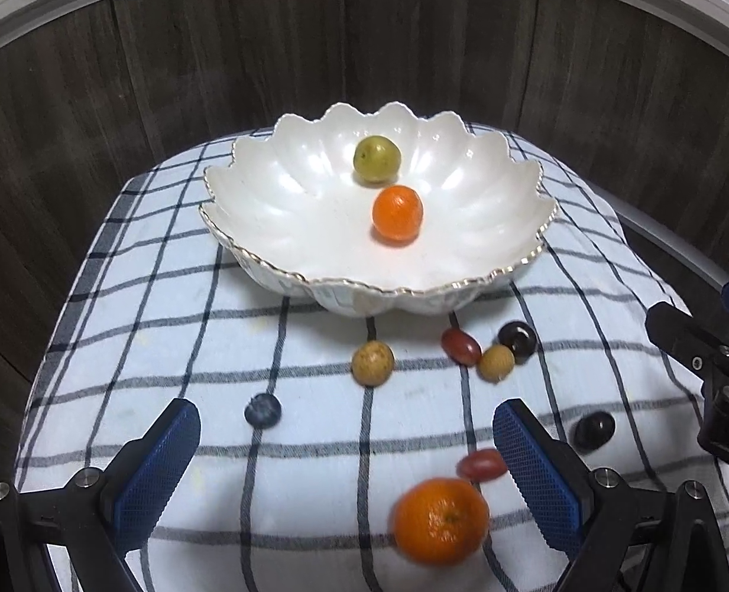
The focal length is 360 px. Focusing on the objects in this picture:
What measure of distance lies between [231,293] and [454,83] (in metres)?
0.533

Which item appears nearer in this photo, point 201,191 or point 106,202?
point 201,191

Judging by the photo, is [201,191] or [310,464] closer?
[310,464]

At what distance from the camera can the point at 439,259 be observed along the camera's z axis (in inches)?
11.35

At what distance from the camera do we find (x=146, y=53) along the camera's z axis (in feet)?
1.164

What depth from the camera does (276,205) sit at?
1.081 feet

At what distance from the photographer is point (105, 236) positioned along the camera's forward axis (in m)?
0.310

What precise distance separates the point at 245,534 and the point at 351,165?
1.138ft

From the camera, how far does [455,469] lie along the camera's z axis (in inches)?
7.19

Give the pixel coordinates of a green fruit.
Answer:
(378, 158)

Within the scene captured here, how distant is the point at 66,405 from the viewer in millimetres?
190

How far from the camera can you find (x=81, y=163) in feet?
1.206

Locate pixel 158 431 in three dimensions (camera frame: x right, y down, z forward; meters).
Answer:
(-0.055, 0.036, 0.080)

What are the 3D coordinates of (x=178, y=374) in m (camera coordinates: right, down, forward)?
(-0.126, 0.054, 0.220)

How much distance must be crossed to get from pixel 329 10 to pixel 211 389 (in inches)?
27.75

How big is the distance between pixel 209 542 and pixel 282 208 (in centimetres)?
28.2

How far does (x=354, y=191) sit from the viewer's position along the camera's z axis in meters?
0.353

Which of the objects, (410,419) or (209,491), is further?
(410,419)

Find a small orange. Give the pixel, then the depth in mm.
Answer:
(397,214), 276 mm
